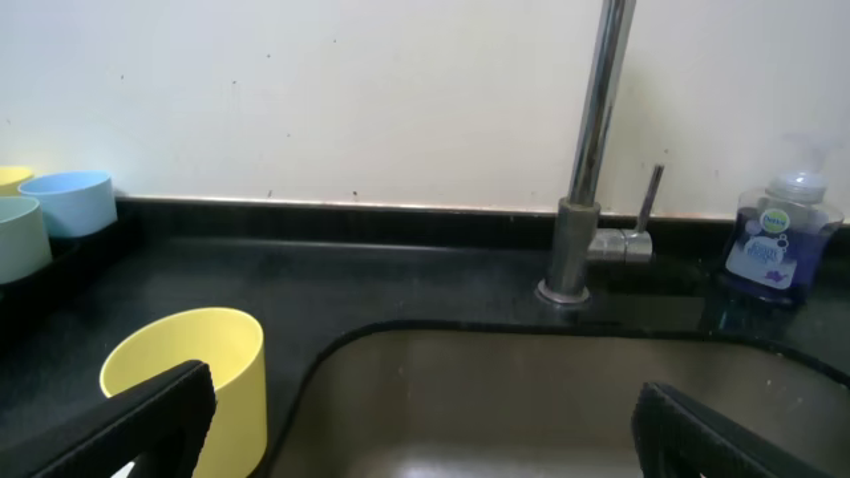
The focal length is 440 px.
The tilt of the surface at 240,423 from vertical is 4 deg.
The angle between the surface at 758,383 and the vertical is 10 deg.
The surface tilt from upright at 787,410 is 8 deg.
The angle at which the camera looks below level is 27 deg.
